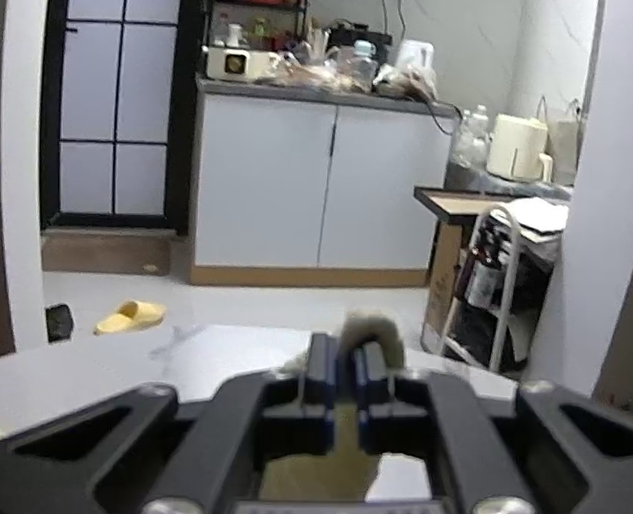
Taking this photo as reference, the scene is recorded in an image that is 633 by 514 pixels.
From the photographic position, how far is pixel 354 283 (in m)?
2.32

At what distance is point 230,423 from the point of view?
8.7 centimetres

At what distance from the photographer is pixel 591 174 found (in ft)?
3.82

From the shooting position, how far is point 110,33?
2.21 meters

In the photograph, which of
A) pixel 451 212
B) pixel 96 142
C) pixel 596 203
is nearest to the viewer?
pixel 596 203

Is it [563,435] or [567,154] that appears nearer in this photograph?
[563,435]

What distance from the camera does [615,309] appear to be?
1091mm

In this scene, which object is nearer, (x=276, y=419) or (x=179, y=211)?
(x=276, y=419)

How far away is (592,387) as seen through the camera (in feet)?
3.77

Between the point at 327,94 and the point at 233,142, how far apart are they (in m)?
0.38

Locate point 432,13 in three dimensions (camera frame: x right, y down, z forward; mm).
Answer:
(545, -1150, 2453)

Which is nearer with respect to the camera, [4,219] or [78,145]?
[4,219]

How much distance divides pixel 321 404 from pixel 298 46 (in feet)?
7.32

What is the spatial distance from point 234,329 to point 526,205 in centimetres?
113.1

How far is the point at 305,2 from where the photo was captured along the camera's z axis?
223.3 centimetres

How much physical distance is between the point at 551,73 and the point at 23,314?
2395mm

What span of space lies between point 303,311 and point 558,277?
105.9 cm

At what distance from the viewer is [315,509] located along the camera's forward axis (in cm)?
6.3

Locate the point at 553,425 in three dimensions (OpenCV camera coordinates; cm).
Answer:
(3.6, 2.7, 7.9)

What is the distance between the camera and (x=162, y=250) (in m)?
2.47

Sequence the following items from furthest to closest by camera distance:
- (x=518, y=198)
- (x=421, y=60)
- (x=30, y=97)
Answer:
(x=421, y=60) → (x=518, y=198) → (x=30, y=97)

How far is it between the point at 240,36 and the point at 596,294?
1695 millimetres

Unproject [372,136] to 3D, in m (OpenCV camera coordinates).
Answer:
(0.213, -0.454, 2.094)
